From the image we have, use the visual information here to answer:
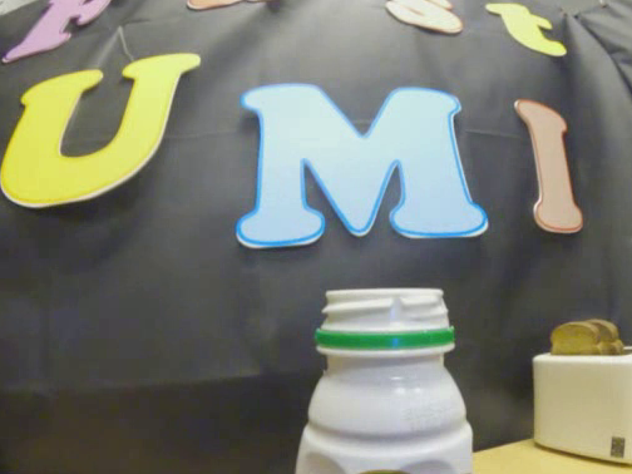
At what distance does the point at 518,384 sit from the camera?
513 millimetres

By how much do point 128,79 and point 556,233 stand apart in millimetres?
820

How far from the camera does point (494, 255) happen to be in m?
0.575

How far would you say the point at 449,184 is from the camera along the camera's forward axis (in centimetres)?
60.1

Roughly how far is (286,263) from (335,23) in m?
0.569

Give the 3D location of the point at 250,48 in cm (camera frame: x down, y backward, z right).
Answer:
(-40.1, -66.4, -13.4)

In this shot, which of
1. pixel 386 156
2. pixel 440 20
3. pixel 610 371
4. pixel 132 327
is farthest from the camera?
pixel 440 20

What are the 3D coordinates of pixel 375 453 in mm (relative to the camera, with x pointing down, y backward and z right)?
(59, -83, 13)

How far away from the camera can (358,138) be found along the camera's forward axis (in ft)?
1.999

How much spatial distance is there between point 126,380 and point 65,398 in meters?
0.110

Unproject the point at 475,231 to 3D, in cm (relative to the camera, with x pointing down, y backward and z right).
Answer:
(-1.6, -58.0, 24.2)

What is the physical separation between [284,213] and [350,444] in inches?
18.91

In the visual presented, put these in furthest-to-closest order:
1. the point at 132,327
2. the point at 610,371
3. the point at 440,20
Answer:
the point at 440,20 → the point at 132,327 → the point at 610,371

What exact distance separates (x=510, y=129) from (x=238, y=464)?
77.2 cm

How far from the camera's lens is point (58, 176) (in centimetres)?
55.4

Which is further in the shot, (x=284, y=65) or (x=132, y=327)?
(x=284, y=65)

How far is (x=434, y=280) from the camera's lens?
55.0 centimetres

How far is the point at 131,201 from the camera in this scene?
54.8 centimetres

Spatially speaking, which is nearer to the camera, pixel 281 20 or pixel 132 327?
pixel 132 327

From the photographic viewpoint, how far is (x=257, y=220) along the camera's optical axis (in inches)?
21.60

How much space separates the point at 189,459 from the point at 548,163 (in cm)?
81.2

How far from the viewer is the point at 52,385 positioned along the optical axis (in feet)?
1.480
